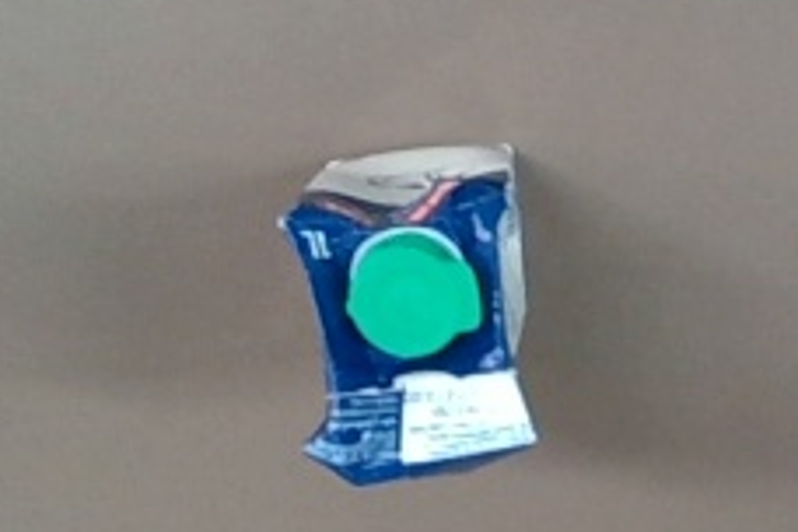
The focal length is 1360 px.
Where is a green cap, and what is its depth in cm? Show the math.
Pixel: (418, 299)
Endpoints: (382, 233), (440, 348)
Apparent size = sqrt((440 - 382)**2 + (348 - 233)**2) = 129 px
Real size ~ 3.4 cm
Distance from the camera = focal length * real size / apparent size = 1360 * 3.4 / 129 = 35.8 cm
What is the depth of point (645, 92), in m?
0.54
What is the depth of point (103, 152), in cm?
54.4
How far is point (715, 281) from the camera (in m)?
0.55
